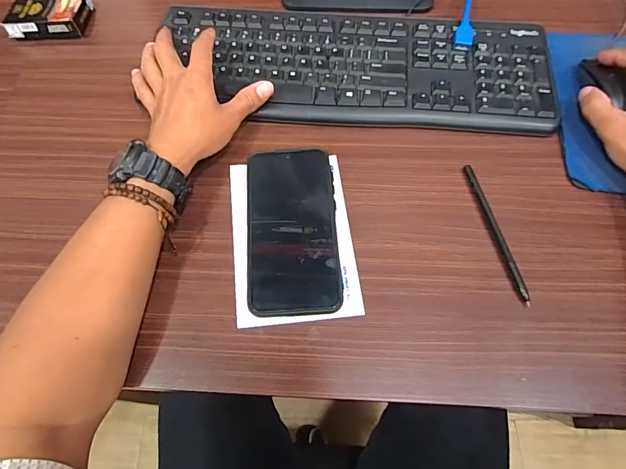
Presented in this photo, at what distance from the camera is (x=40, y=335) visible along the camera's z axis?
258 mm

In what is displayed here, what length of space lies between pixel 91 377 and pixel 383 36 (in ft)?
1.44

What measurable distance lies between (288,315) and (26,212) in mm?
280

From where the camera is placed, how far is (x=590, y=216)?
0.38 m

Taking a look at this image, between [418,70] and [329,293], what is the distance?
0.867ft

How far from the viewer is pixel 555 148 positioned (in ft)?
1.36

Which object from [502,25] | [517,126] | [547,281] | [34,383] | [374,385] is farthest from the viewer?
[502,25]

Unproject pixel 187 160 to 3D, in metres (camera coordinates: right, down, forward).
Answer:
(-0.109, -0.064, 0.341)

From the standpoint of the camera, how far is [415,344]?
32.9 centimetres

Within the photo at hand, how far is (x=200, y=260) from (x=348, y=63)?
0.26m

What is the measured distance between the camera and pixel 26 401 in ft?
0.80

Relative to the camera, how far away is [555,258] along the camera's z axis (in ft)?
1.20

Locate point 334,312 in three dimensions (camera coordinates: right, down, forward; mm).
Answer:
(18, 64, 332)

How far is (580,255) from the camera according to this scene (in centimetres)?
36.5

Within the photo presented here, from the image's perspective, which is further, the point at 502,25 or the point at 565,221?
the point at 502,25

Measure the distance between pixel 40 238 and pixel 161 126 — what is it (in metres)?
0.16

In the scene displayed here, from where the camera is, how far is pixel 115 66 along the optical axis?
1.506 ft

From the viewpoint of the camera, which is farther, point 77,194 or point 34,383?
point 77,194

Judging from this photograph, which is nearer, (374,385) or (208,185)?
(374,385)

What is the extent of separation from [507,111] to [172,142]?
1.074 ft

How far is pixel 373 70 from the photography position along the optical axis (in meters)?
0.43

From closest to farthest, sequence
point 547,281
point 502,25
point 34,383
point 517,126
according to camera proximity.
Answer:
point 34,383 < point 547,281 < point 517,126 < point 502,25

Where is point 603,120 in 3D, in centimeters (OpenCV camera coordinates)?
(26.9, -10.6, 38.5)
